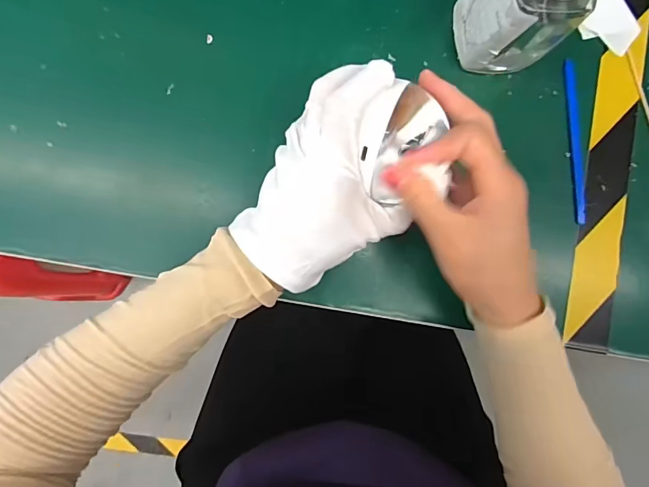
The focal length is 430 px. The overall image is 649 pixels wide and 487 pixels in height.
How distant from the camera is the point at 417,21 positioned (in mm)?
322

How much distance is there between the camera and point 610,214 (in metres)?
0.334

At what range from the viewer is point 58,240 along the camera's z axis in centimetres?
29.6

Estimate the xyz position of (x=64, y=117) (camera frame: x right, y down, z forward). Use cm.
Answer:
(-17.8, -8.8, 30.0)

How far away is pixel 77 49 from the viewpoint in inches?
11.84

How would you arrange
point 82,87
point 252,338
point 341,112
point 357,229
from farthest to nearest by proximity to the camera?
point 252,338, point 82,87, point 357,229, point 341,112

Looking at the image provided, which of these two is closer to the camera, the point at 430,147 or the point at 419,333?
the point at 430,147

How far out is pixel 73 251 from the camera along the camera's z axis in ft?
0.972

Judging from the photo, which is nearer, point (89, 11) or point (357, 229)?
point (357, 229)

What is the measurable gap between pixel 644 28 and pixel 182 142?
0.386 meters

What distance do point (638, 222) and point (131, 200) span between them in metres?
0.415

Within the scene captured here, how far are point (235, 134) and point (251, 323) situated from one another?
0.936ft

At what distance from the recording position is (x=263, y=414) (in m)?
0.520

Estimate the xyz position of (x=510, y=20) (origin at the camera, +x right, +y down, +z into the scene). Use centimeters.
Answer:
(11.5, -13.7, 25.1)

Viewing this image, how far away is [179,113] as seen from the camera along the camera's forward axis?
30.5 centimetres

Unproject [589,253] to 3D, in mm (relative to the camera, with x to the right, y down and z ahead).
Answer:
(209, 8, 328)

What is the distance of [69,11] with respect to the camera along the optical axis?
30.2 centimetres

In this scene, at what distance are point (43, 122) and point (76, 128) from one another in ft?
0.072

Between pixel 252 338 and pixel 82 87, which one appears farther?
pixel 252 338

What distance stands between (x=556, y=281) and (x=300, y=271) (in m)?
0.214

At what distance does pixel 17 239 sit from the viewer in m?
0.295

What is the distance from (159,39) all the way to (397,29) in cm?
17.6

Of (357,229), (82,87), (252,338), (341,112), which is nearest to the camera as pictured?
(341,112)
